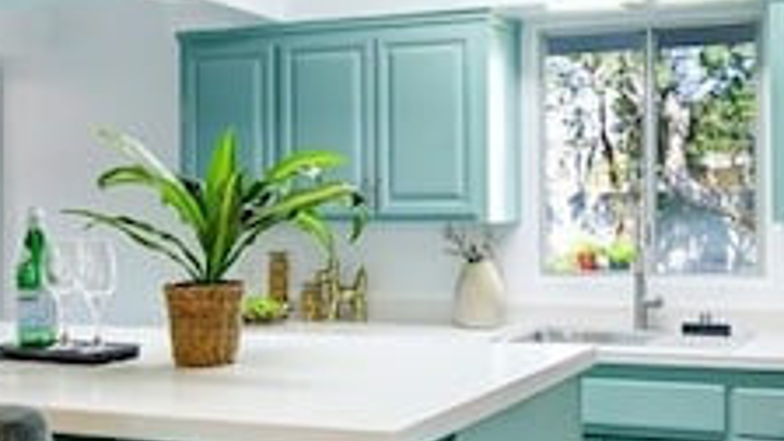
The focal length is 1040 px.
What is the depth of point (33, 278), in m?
2.102
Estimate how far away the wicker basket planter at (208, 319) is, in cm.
193.8
